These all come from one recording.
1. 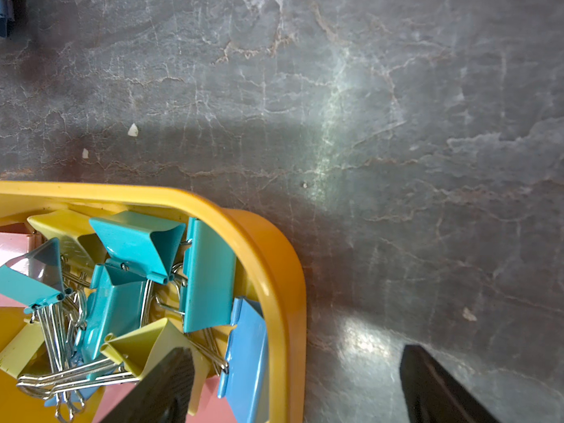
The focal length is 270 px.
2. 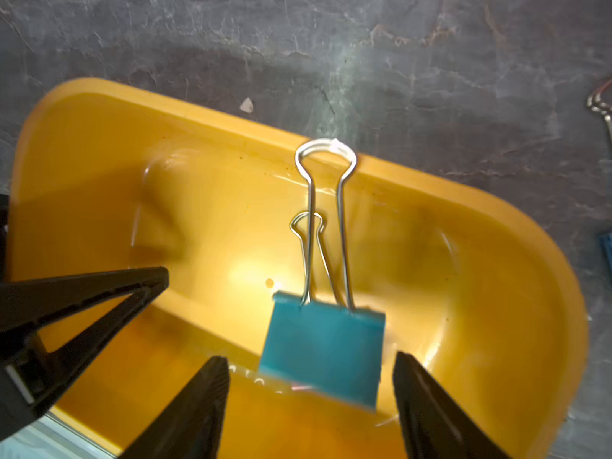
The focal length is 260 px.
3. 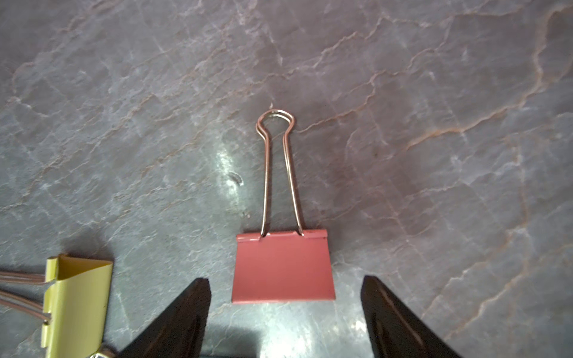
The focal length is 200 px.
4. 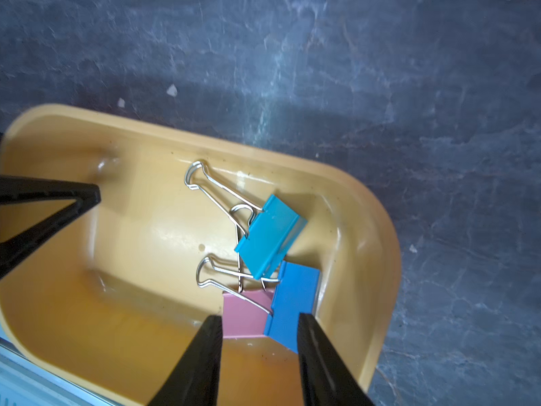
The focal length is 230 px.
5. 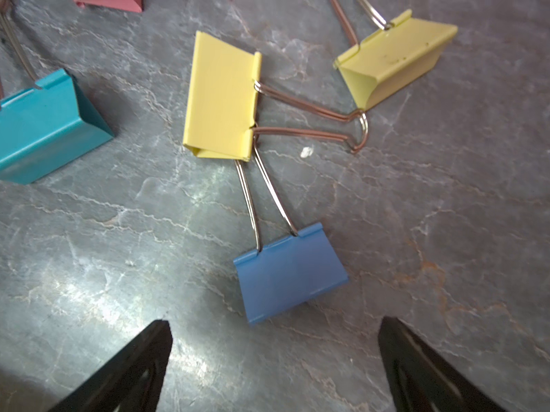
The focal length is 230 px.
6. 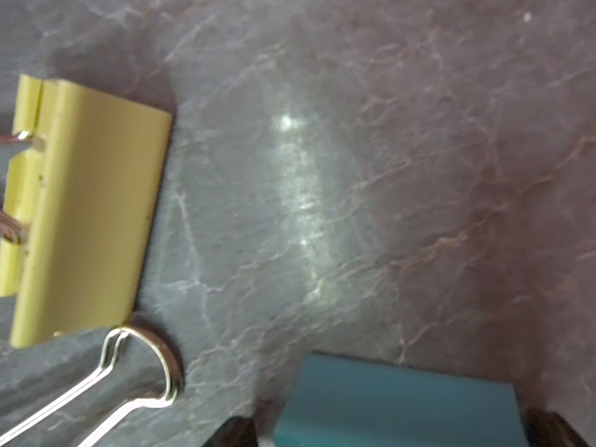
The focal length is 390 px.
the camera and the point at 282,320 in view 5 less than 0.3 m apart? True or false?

true

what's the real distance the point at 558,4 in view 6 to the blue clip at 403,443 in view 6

0.095 m

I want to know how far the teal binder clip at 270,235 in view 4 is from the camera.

0.169 m

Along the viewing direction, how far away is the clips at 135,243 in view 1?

0.151 m

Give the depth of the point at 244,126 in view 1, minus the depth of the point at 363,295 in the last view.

0.064 m

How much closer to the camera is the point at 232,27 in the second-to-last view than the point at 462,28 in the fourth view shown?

0.021 m

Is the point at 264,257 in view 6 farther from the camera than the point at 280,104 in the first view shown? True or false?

false

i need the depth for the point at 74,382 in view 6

0.120 m

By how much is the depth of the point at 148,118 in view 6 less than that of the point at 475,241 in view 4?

0.068 m

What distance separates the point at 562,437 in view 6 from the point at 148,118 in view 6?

0.114 m

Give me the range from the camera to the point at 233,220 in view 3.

0.120 m

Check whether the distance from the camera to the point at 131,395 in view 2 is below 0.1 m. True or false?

false

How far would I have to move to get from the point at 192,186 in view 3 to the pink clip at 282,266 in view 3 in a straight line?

0.068 m

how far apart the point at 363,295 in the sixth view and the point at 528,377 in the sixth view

0.044 m

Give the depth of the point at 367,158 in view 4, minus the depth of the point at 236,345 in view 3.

0.050 m

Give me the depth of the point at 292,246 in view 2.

0.168 m

